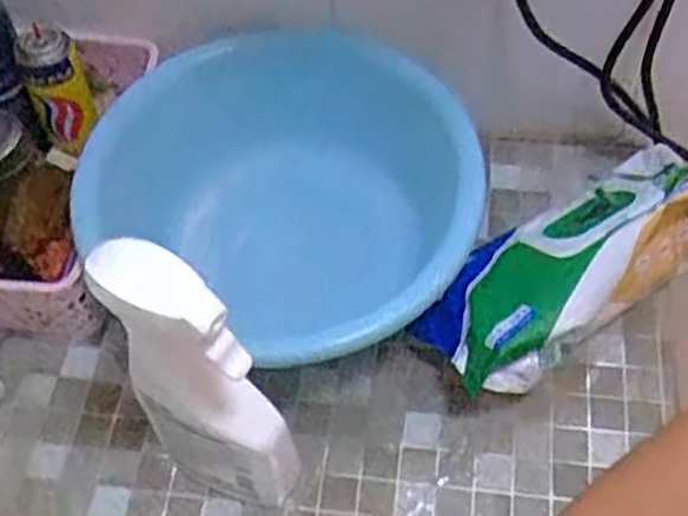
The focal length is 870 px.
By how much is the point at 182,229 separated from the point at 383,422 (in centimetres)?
28.7

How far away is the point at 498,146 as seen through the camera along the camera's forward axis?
0.769 m

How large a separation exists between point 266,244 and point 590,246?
13.11 inches

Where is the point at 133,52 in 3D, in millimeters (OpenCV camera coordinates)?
(-172, -169, 717)

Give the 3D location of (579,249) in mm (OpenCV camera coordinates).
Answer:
(157, -6, 580)

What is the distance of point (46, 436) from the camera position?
0.631 m

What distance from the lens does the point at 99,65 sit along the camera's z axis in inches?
29.03

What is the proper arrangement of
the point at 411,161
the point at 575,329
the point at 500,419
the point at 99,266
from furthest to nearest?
1. the point at 411,161
2. the point at 500,419
3. the point at 575,329
4. the point at 99,266

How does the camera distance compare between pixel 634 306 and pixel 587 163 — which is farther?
pixel 587 163

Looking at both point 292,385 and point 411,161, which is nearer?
point 292,385

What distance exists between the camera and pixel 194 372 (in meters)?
0.485

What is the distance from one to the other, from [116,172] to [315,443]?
1.030 feet

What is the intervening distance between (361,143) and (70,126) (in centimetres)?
23.1

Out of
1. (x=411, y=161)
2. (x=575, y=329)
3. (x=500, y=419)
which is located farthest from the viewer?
(x=411, y=161)

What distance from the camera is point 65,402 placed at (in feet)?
2.098

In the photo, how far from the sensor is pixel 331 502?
0.595 metres

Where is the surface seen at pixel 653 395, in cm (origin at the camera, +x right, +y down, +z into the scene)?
(22.2, 9.8, 62.2)

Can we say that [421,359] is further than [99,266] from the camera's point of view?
Yes

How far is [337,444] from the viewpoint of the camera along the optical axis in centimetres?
61.5

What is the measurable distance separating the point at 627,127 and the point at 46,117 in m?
0.458

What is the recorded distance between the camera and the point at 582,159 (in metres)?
0.748

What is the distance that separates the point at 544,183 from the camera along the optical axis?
75.8 centimetres

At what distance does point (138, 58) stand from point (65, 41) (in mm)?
81
